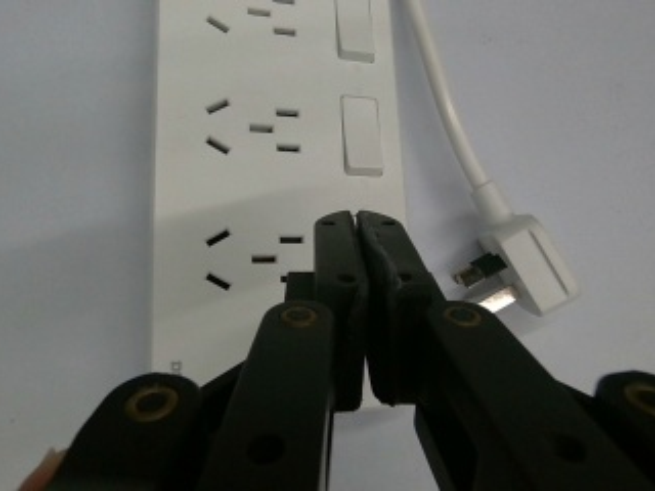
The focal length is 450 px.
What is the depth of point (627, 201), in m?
0.216
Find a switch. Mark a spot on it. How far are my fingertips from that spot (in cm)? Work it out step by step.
Where the fingertips would meet: at (363, 253), depth: about 11.2 cm
Switch: at (361, 127), depth: about 15.6 cm
Forward = object depth - fingertip depth = 15.6 - 11.2 = 4.4 cm
Right of the fingertips: about 0.3 cm
Down from the fingertips: about -4.3 cm
Total distance = sqrt(forward^2 + right^2 + down^2) = sqrt(4.4^2 + 0.3^2 + (-4.3)^2) = 6.2 cm
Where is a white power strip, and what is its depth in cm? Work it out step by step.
Location: (277, 144)
Edges: (156, 191), (402, 191)
Span in pixels = 402 - 156 = 246 px
True span: about 8.1 cm
Depth = focal length * true span / span in pixels = 450 * 8.1 / 246 = 14.8 cm
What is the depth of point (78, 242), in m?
0.149
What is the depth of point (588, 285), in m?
0.201
